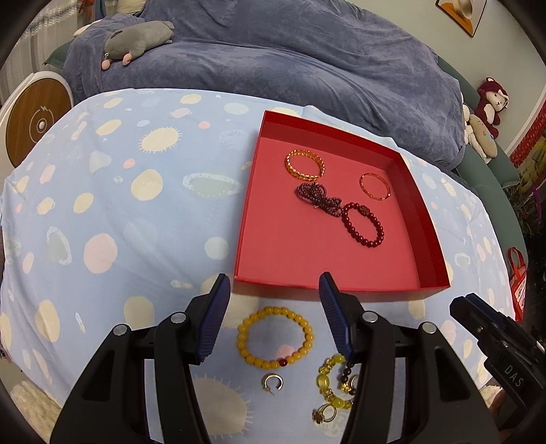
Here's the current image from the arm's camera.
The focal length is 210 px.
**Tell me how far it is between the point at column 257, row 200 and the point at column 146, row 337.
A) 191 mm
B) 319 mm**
A) 191 mm

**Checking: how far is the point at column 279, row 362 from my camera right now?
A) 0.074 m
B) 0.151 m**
B) 0.151 m

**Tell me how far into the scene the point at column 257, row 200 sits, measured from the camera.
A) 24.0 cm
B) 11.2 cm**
A) 24.0 cm

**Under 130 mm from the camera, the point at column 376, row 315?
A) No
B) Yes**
B) Yes

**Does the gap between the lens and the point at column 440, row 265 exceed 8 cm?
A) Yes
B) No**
A) Yes

